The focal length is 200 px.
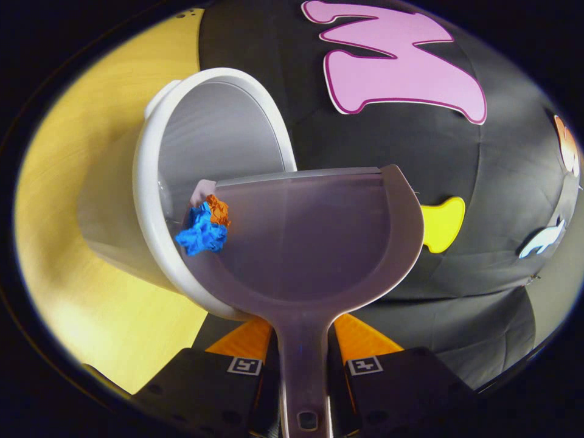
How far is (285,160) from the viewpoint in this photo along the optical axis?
0.707ft

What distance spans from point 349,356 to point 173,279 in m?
0.098

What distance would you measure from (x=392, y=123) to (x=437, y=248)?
34.3 cm

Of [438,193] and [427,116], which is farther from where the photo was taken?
[438,193]

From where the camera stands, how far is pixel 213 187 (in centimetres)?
19.7

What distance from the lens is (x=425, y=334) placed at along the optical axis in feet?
1.419

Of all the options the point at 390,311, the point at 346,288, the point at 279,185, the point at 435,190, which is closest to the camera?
the point at 346,288

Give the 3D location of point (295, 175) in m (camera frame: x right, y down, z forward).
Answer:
(0.004, -0.049, 0.189)

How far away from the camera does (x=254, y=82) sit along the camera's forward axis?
137 mm

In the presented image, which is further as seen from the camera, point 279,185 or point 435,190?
point 435,190

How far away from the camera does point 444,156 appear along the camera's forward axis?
25.4 centimetres

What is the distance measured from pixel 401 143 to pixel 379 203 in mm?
204

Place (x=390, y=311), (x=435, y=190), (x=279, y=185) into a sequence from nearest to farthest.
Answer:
(x=279, y=185) → (x=435, y=190) → (x=390, y=311)

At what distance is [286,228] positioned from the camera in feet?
0.565

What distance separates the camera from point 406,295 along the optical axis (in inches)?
20.42

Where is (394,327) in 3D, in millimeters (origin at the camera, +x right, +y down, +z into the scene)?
(333, 406, 481)

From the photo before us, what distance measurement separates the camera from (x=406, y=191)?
14.2cm

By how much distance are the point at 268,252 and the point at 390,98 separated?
0.317 meters

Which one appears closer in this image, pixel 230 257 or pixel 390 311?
pixel 230 257

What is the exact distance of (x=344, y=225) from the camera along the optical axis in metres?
0.162

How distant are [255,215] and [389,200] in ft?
0.412

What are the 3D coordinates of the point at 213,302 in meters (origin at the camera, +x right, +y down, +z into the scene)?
(-0.050, 0.058, 0.104)

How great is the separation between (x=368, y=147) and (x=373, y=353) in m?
0.329
